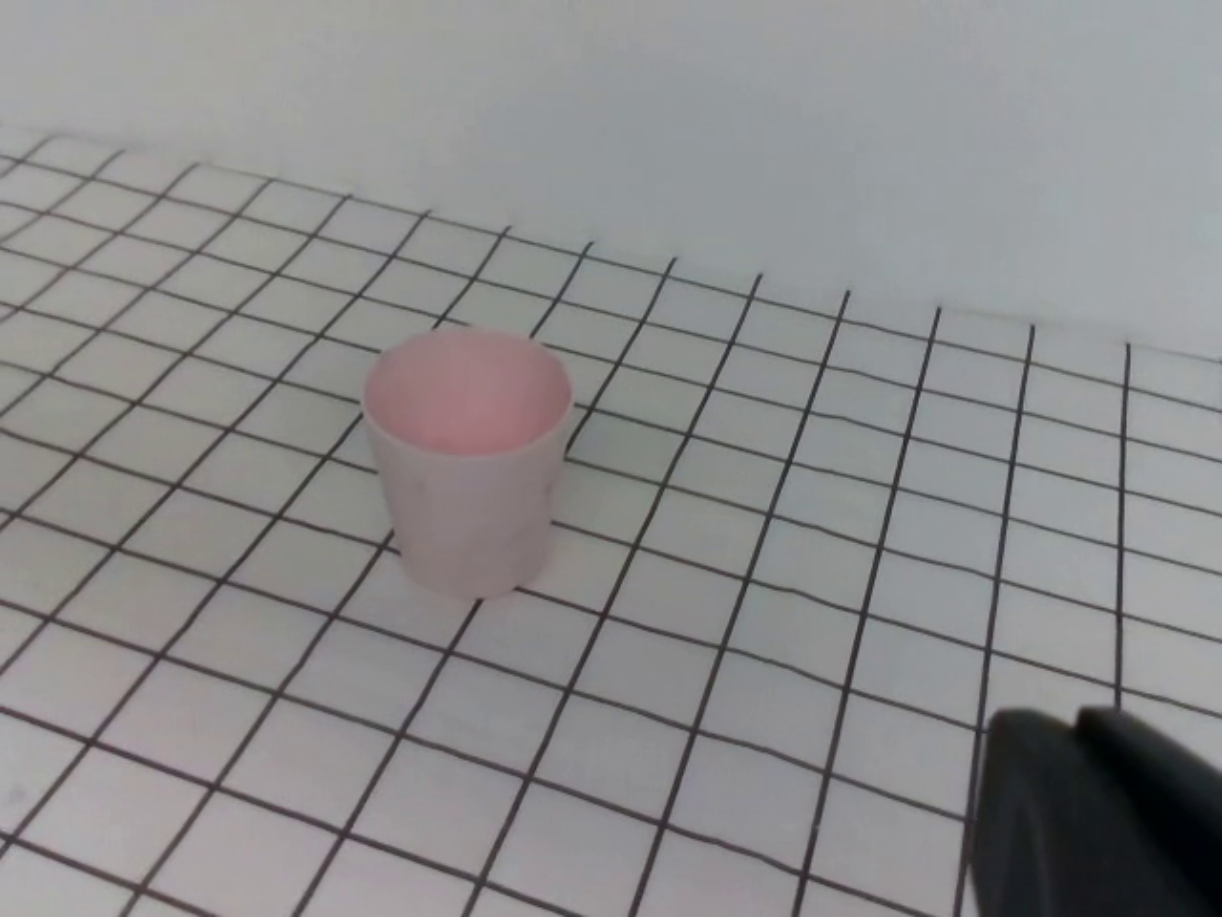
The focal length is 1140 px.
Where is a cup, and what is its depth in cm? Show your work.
Pixel: (464, 405)
Endpoints: (436, 591), (478, 331)
Span in pixels = sqrt((478 - 436)^2 + (591 - 331)^2) = 263 px
True span ≈ 10.2 cm
Depth = focal length * true span / span in pixels = 1140 * 10.2 / 263 = 44.2 cm
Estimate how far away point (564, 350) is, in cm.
56.8
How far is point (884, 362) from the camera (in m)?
0.58
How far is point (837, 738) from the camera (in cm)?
41.2
